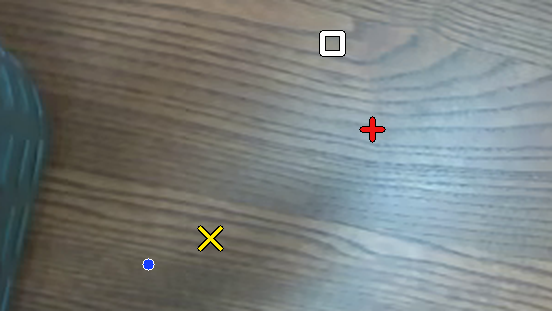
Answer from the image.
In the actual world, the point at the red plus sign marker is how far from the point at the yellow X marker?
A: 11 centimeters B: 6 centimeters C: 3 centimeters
A
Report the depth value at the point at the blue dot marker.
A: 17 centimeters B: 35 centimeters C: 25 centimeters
B
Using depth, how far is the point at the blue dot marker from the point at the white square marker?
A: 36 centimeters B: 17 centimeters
B
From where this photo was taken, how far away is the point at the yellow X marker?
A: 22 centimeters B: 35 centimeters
B
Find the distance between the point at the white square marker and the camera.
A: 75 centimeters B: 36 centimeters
B
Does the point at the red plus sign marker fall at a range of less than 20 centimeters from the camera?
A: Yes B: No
B
